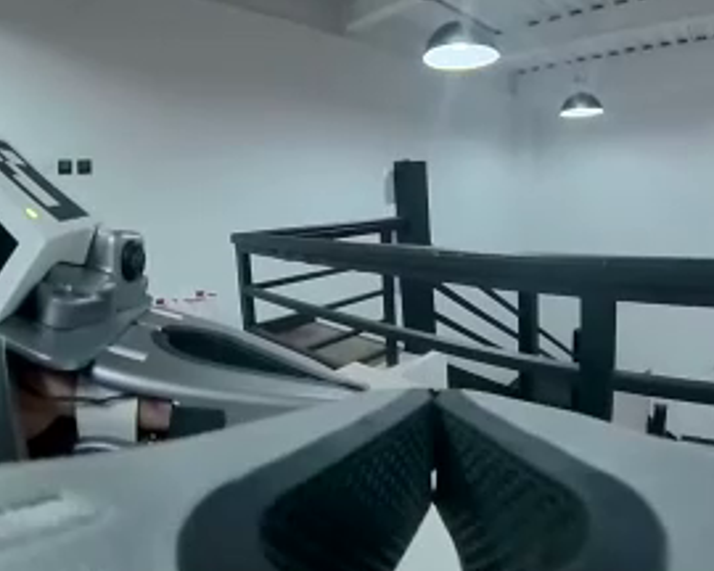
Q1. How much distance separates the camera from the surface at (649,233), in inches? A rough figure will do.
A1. 194 inches

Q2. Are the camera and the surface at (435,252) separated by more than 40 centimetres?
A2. Yep

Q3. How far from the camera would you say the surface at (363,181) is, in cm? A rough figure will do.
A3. 384 centimetres

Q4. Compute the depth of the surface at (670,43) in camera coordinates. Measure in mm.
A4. 3894 millimetres

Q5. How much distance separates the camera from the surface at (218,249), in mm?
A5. 3036 millimetres

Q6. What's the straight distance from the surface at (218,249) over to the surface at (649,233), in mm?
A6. 5683 millimetres

